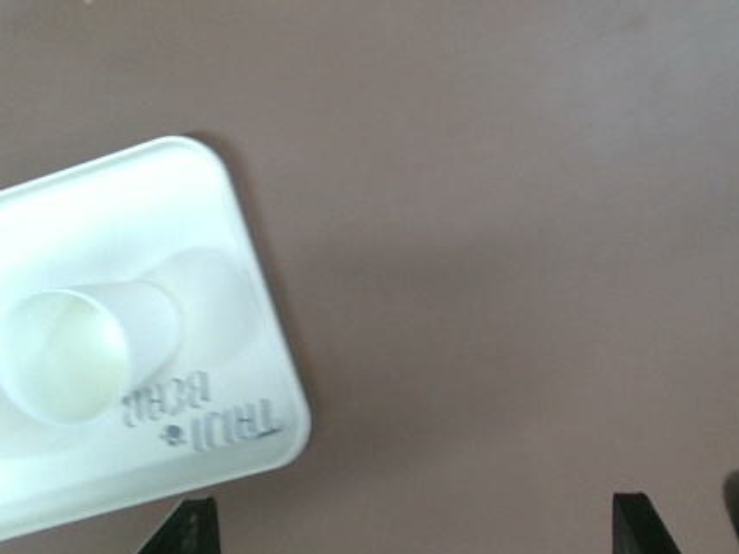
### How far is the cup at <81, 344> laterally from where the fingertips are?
21.8 centimetres left to line up with the cup at <81, 344>.

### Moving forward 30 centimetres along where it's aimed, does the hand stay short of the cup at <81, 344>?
no

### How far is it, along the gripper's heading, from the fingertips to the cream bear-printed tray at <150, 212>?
Approximately 26.7 centimetres.

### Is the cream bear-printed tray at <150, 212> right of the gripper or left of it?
Going by the photo, left.

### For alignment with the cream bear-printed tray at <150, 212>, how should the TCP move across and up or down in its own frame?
Aligning the claw with the cream bear-printed tray at <150, 212> in the end effector's frame takes 18.2 centimetres left and 6.1 centimetres up.

